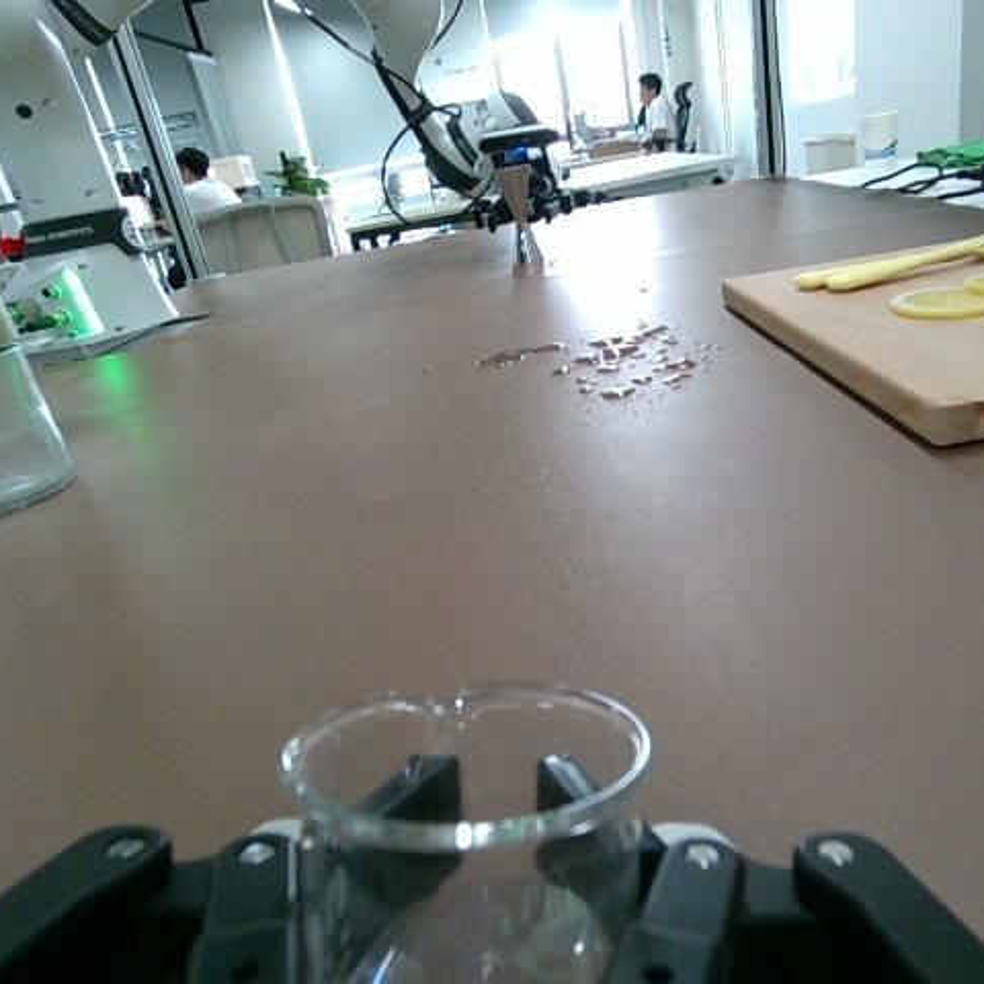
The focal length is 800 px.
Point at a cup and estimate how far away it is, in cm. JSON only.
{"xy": [468, 855], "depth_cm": 10.6}
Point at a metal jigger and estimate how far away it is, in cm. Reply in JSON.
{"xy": [515, 179], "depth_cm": 95.5}
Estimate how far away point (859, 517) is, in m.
0.271
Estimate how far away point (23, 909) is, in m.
0.089
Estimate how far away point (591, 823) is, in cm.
11.6
